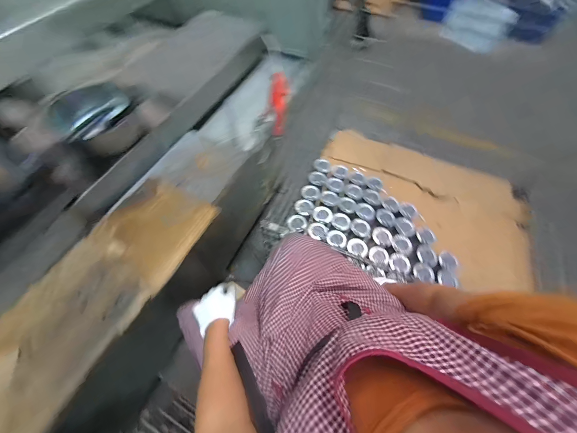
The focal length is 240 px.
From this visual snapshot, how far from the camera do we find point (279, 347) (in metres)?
0.48

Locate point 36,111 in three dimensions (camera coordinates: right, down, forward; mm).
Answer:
(-494, -206, 479)

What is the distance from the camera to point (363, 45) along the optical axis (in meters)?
1.47

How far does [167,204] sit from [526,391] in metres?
0.58

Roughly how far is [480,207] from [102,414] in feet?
5.57

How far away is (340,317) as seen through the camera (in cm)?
46.6

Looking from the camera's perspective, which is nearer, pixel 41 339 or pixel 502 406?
pixel 502 406

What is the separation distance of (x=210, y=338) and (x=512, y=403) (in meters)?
0.44

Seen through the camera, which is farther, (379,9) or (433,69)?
(379,9)

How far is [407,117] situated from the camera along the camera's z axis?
5.614ft

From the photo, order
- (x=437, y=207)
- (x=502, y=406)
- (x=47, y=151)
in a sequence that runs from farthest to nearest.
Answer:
(x=437, y=207) → (x=47, y=151) → (x=502, y=406)

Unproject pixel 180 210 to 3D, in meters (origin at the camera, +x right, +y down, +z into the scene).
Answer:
(-0.235, -0.013, 0.531)

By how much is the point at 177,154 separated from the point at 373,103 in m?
1.57

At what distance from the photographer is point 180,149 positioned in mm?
610

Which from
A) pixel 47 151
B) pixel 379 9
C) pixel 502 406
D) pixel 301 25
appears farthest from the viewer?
pixel 379 9

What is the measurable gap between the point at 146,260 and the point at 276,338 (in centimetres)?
30.3

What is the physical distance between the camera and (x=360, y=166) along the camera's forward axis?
4.854 ft

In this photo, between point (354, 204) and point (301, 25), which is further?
point (354, 204)

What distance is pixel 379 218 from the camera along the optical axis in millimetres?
1161

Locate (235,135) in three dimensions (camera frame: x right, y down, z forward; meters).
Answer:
(-0.167, -0.252, 0.763)

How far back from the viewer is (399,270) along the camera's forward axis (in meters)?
1.02

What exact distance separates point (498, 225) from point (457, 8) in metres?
1.00

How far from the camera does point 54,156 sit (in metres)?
0.50
